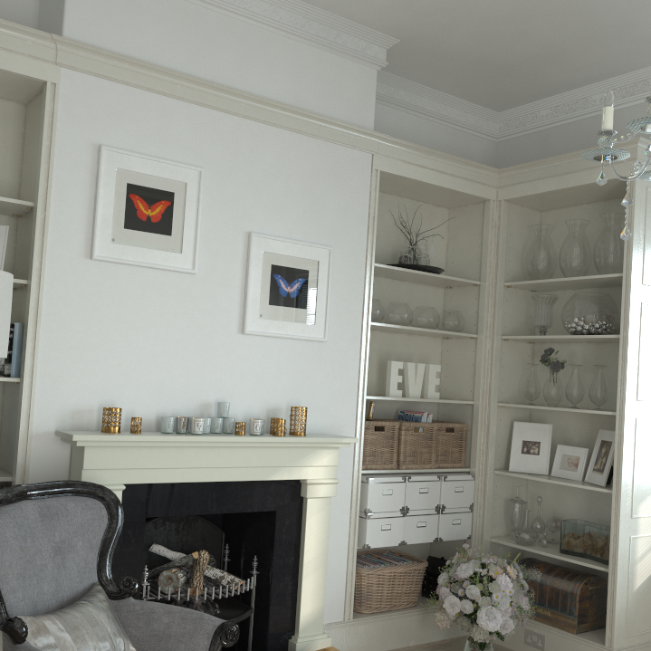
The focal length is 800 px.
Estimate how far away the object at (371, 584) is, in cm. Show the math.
Endpoints: (369, 551), (369, 610)
Physical span: about 33.7 cm
Span in the image = 610 - 551 = 59 px
Depth = focal length * physical span / span in the image = 800 * 33.7 / 59 = 456.9 cm
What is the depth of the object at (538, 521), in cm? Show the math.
Endpoints: (538, 496), (539, 542)
Physical span: about 27.9 cm
Span in the image = sqrt((539 - 538)^2 + (542 - 496)^2) = 46 px
Depth = focal length * physical span / span in the image = 800 * 27.9 / 46 = 485.2 cm
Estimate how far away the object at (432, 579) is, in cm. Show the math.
Endpoints: (437, 557), (428, 597)
Physical span: about 25.0 cm
Span in the image = sqrt((437 - 428)^2 + (597 - 557)^2) = 41 px
Depth = focal length * physical span / span in the image = 800 * 25.0 / 41 = 487.8 cm
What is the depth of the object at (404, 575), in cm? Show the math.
Endpoints: (408, 554), (400, 608)
Physical span: about 32.3 cm
Span in the image = sqrt((408 - 400)^2 + (608 - 554)^2) = 55 px
Depth = focal length * physical span / span in the image = 800 * 32.3 / 55 = 469.8 cm
